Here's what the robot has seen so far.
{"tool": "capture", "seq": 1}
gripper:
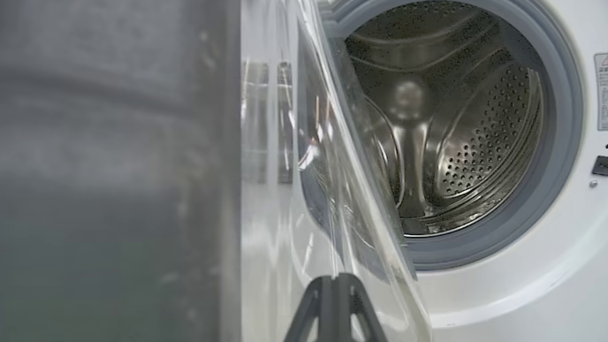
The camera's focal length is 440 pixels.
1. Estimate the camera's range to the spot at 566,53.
16.1 inches
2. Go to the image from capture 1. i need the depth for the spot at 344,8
16.9 inches
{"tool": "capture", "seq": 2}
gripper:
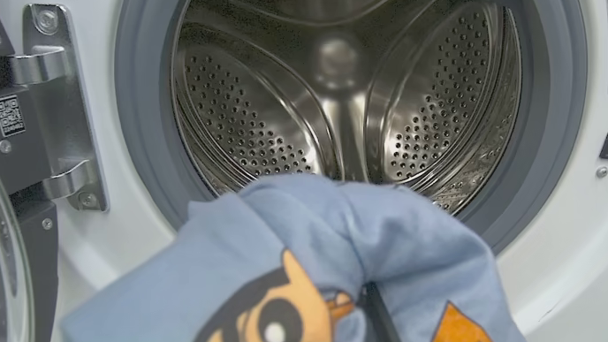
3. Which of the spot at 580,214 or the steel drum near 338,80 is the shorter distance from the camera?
The spot at 580,214
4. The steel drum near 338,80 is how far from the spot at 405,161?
5.8 inches
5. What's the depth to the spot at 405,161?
24.6 inches
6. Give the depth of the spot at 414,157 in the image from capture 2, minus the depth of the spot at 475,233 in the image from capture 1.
4.9 inches
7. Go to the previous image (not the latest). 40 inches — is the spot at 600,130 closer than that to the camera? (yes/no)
Yes
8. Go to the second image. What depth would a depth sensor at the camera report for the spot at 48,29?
10.7 inches
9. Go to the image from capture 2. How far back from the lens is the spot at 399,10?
21.4 inches
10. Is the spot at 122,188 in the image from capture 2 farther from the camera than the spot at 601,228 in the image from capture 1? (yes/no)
No
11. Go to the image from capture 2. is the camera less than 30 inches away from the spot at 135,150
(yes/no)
Yes
